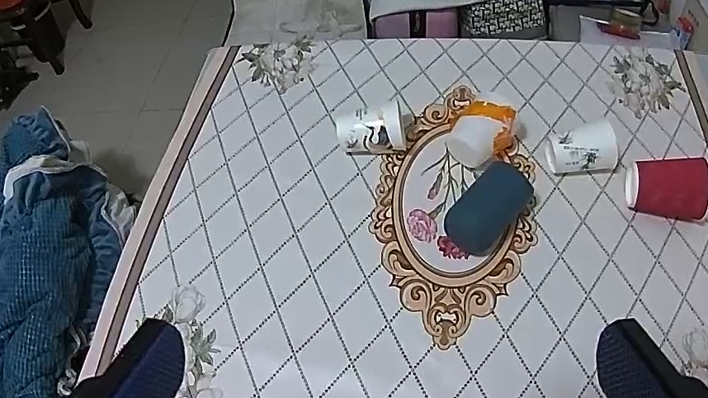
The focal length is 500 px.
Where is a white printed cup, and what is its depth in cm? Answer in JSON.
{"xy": [367, 129], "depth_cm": 68.9}
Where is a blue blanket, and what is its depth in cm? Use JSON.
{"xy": [1, 289], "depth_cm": 86.0}
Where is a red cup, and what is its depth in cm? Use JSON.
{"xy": [674, 188], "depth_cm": 58.2}
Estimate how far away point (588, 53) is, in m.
0.840
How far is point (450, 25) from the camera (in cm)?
139.6
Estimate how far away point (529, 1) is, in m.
1.341
